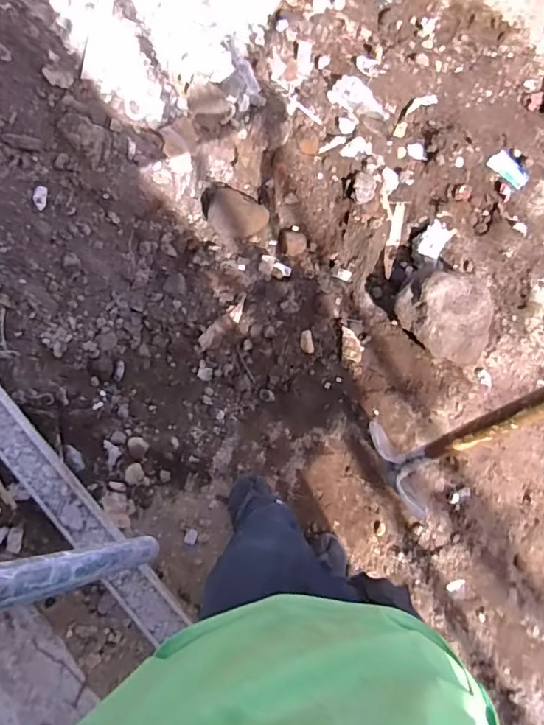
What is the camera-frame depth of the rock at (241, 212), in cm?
145.4
